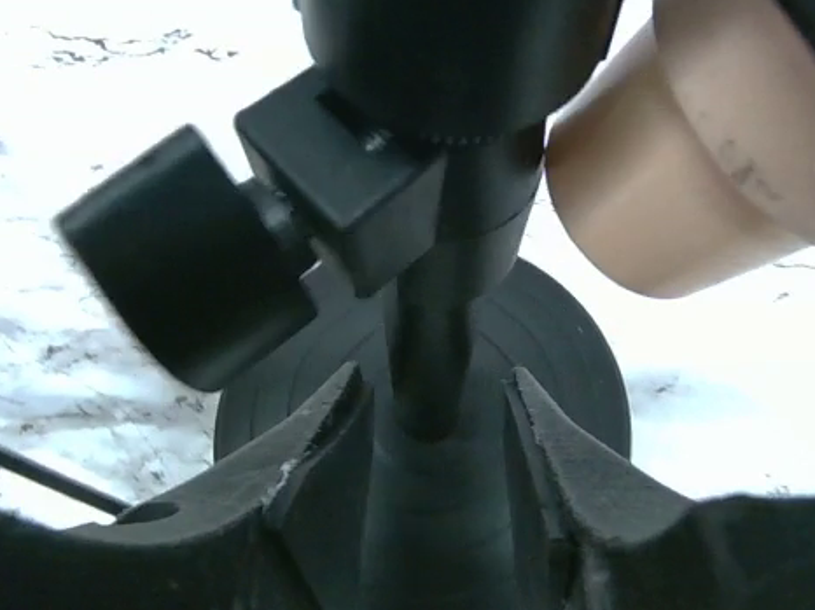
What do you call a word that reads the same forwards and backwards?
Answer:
A palindrome
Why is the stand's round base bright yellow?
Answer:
The round base isn't yellow; it is black or dark grey.
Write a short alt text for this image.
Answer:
A gripper's dark jaws open around the post of a black stand on a pale, marked surface.
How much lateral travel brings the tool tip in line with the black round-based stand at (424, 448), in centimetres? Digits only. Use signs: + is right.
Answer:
-0.4
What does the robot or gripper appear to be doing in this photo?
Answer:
It seems to be reaching its open jaws toward the upright post of a black stand, perhaps to grasp it.
